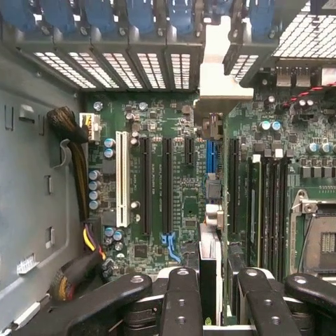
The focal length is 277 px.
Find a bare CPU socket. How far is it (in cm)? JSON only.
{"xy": [326, 241], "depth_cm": 26.7}
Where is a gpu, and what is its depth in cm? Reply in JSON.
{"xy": [211, 261], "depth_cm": 13.3}
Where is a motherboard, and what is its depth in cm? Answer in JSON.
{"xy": [309, 176], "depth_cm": 25.7}
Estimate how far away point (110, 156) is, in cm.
24.9
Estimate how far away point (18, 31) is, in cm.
14.4
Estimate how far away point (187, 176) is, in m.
0.261
